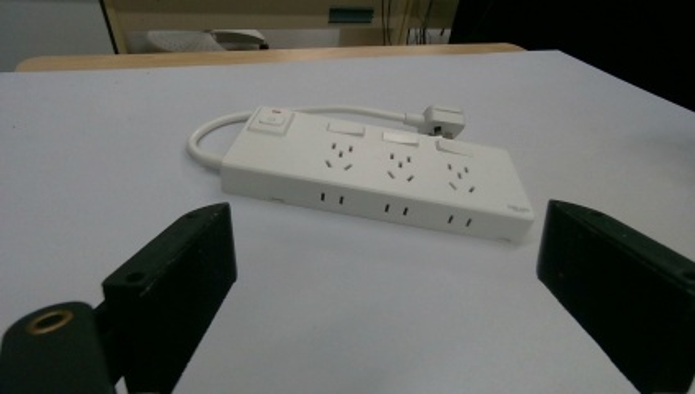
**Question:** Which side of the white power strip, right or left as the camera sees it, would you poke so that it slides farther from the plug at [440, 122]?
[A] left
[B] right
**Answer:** B

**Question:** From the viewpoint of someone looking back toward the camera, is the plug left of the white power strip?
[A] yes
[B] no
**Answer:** A

